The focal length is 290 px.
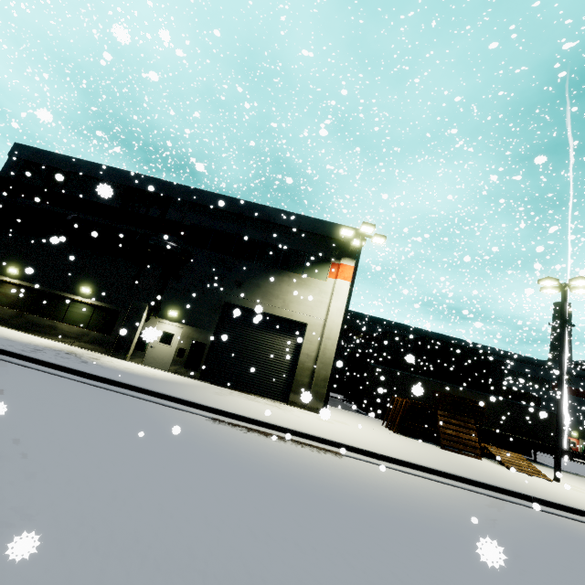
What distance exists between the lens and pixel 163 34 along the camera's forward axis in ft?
13.6

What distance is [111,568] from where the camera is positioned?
2.74 meters

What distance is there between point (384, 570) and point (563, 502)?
32.7 ft

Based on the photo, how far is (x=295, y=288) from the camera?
1731cm

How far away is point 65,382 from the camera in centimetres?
888

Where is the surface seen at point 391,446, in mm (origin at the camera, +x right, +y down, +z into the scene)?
(3830, 5949, 11297)

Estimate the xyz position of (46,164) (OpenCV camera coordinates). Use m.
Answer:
(-15.58, -8.12, 18.50)

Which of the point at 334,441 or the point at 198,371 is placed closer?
the point at 334,441

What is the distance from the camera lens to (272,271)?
17.5 metres

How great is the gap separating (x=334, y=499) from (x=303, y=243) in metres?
14.2

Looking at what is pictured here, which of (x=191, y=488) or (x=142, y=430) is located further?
(x=142, y=430)

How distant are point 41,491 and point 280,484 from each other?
3732 mm

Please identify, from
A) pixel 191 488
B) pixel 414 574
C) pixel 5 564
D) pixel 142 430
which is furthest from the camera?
pixel 142 430

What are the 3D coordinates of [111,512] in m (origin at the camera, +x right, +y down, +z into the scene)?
(-2.20, 2.66, 3.54)

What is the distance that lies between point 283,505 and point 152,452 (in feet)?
8.76

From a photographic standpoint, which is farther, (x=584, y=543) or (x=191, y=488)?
(x=584, y=543)

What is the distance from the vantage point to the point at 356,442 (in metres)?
10.2

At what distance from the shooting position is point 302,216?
714 inches

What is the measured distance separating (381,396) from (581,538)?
15.1 meters

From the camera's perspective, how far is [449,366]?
89.7 feet

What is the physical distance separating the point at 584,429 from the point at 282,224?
4693cm

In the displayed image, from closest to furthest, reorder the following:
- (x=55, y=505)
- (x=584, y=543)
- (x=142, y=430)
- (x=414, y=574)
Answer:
(x=55, y=505) < (x=414, y=574) < (x=142, y=430) < (x=584, y=543)

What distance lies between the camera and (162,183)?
18.4 meters
